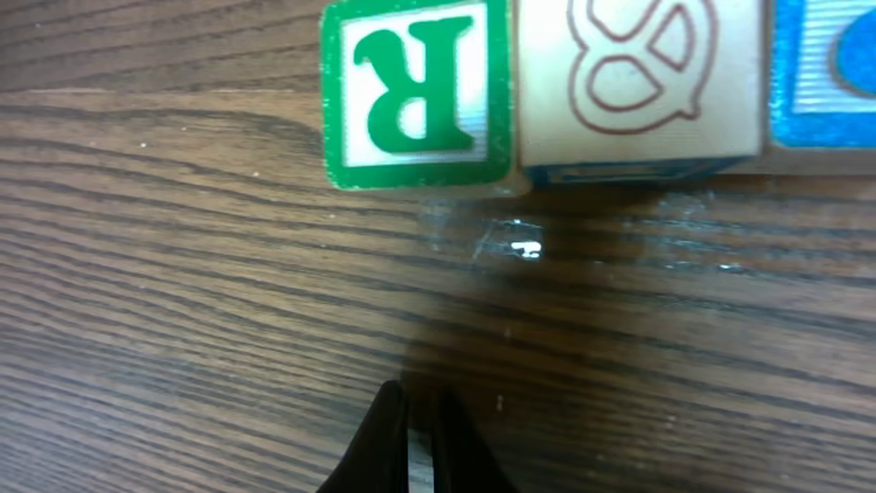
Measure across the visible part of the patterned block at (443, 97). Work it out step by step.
Actual span ≈ 3.0 cm
Edges: (323, 97), (511, 97)
Apparent span = 511 - 323 = 188 px
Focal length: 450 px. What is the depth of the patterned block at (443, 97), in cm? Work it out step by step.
Depth = focal length · actual span / apparent span = 450 · 3.0 / 188 = 7.2 cm
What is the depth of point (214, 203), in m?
0.115
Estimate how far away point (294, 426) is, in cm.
11.0
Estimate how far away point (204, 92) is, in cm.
11.4
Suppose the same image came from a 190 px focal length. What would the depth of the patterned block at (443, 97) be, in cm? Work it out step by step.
Depth = focal length · actual span / apparent span = 190 · 3.0 / 188 = 3.0 cm
